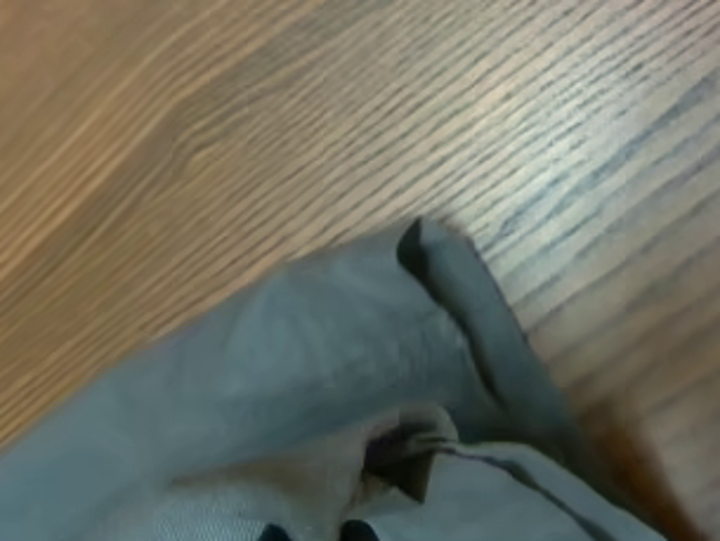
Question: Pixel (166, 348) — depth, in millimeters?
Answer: It's 286 mm away.

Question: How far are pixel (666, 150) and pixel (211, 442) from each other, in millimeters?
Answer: It's about 183 mm.

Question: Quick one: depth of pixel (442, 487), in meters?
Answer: 0.248 m, roughly.

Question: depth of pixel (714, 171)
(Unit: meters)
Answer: Looks like 0.230 m.

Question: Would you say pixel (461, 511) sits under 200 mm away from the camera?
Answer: no

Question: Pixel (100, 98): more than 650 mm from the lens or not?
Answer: no

